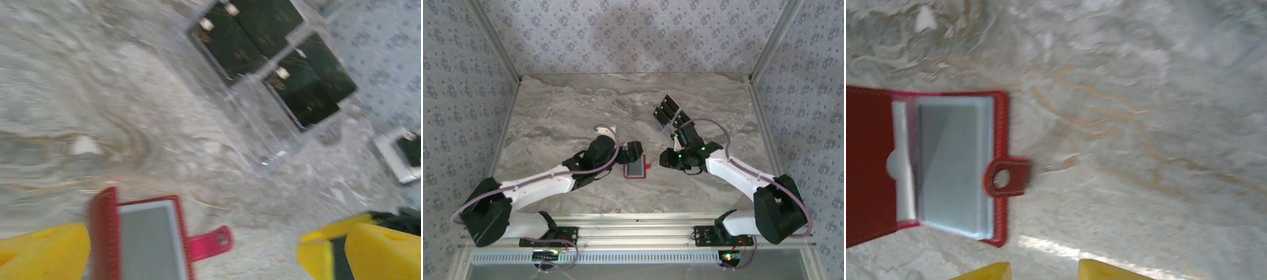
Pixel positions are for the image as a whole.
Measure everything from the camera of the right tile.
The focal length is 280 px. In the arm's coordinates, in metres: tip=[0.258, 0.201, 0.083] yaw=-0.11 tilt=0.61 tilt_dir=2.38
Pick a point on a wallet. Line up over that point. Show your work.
Wallet: at (949, 169)
Spot straight below the gripper: (1105, 222)
Gap right in the image ≈ -0.110 m
Gap up in the image ≈ 0.028 m
Image right, in the arm's axes = (cos(yaw), sin(yaw)) = (cos(-0.11), sin(-0.11)) = (0.994, -0.110)
Image up, in the arm's axes = (-sin(yaw), cos(yaw)) = (0.110, 0.994)
Move = gap right · image right + gap up · image up = -0.110 · (0.994, -0.110) + 0.028 · (0.110, 0.994) = (-0.106, 0.040) m
New position = tip + move = (0.258, 0.201) + (-0.106, 0.040) = (0.152, 0.241) m
Distance to move = √((-0.106)² + 0.040²) = 0.113 m
Lined up to begin with (within 0.02 m)? 0.113 ≥ 0.02, so no
